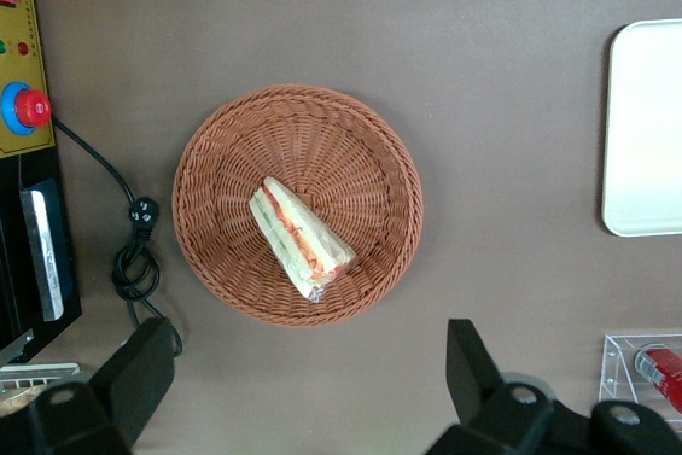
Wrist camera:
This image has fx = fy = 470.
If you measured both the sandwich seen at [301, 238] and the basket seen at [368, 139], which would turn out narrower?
The sandwich

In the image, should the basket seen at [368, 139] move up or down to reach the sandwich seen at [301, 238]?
Down

